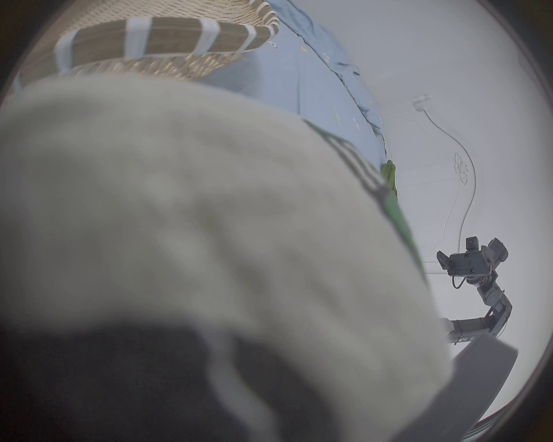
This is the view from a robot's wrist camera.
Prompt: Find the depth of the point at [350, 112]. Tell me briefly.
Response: That's 416 millimeters.

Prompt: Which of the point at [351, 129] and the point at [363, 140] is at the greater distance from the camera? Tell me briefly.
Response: The point at [363, 140] is the more distant one.

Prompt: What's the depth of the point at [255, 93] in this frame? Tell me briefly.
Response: Approximately 138 millimeters.

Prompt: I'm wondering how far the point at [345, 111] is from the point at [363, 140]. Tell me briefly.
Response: I get 148 millimeters.

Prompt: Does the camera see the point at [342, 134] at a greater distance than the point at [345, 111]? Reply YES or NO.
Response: NO

